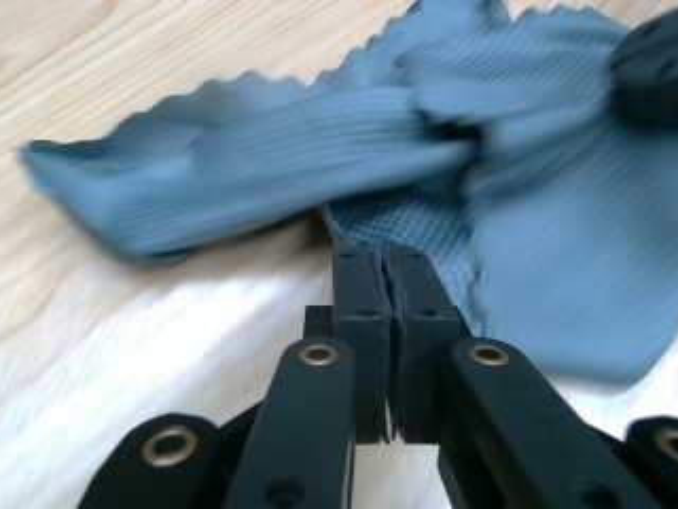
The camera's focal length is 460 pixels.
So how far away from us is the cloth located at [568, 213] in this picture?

It's 120 mm away.

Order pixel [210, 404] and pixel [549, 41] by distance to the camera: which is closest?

The nearer one is pixel [210, 404].

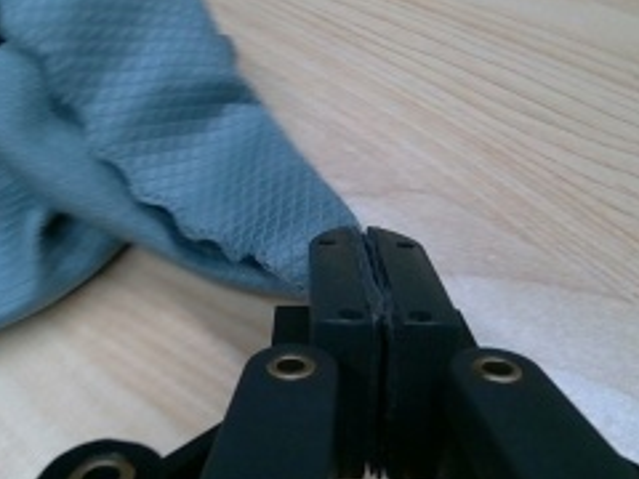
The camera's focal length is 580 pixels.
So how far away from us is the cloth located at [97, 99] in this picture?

It's 119 mm away.

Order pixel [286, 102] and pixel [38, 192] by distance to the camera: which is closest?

The nearer one is pixel [38, 192].

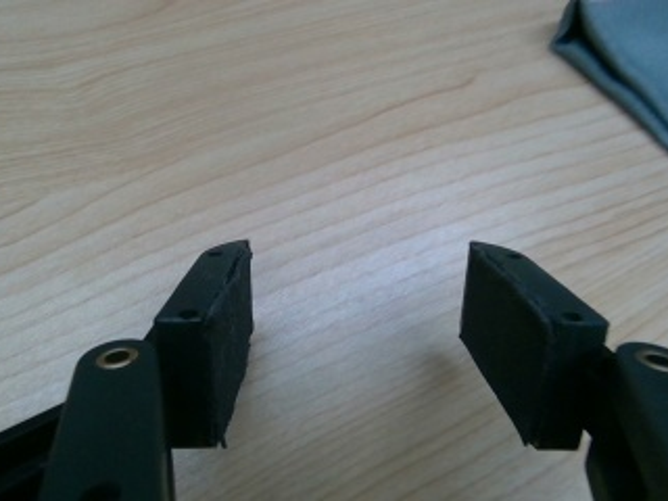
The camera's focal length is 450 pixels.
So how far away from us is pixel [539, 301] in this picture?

It's 73 mm away.

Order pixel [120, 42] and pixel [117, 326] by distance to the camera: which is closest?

The nearer one is pixel [117, 326].

